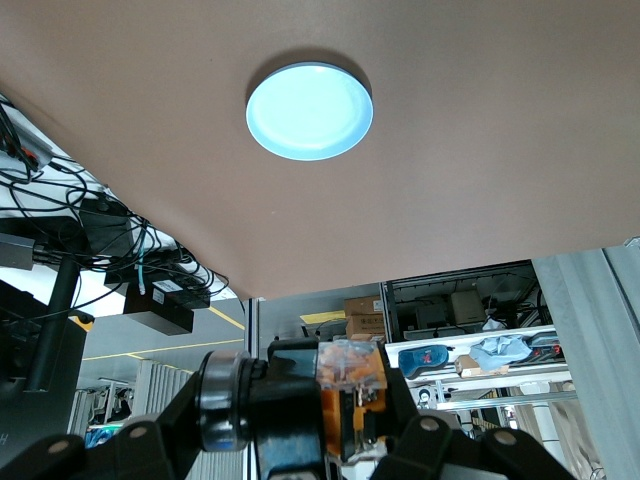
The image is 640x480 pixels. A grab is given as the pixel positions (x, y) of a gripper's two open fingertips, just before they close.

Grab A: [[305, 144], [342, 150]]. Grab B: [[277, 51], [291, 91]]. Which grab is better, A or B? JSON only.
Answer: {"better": "B", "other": "slips"}

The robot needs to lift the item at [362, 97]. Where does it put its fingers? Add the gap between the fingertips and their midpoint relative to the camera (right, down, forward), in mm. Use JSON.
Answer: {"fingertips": [[241, 118], [271, 116]], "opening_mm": 46, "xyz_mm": [-100, -188, 585]}

